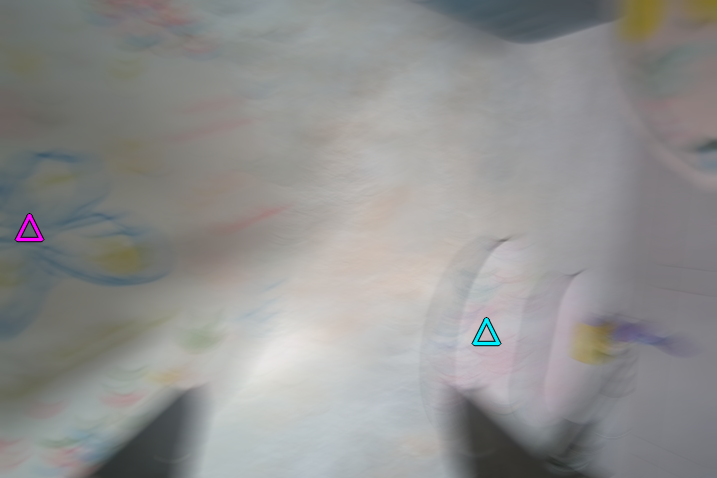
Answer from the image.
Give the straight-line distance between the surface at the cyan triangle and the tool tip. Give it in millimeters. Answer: I'd put it at 218 mm.
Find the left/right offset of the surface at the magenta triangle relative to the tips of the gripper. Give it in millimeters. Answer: I'd say 93 mm to the left.
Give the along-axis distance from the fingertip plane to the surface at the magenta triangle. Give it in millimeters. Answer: 19 mm from the fingertips.
